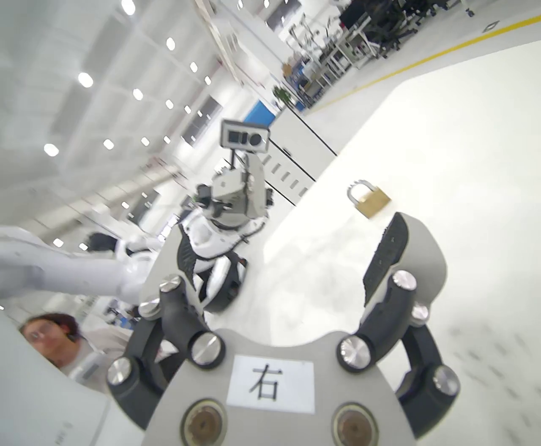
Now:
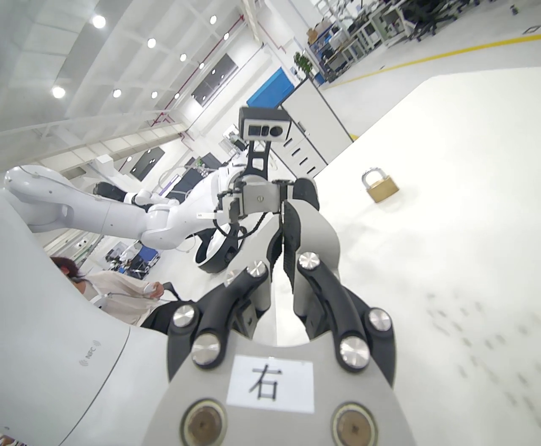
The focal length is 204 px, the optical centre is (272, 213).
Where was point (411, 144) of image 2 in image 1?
[394, 150]
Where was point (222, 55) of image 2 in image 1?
[206, 98]
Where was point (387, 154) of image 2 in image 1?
[371, 164]
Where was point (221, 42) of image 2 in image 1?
[204, 86]
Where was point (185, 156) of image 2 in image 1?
[180, 195]
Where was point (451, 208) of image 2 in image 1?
[454, 213]
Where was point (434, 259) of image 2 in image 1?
[448, 281]
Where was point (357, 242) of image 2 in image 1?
[354, 267]
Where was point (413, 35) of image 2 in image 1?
[379, 54]
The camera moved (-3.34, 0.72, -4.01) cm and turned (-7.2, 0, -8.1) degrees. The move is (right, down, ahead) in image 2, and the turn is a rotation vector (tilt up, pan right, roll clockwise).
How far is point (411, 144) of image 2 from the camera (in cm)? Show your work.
Match in image 1: (394, 150)
Lens distortion: small
Corrected for the turn = (394, 150) rotated by (7.2, 0, 8.1) degrees = (409, 140)
Disparity in y = 140 - 144 = -4 px, too small to triangulate
Estimated depth: about 38.5 cm
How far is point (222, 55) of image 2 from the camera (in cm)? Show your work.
Match in image 1: (206, 98)
Lens distortion: too large to triangulate
Estimated depth: about 552.9 cm
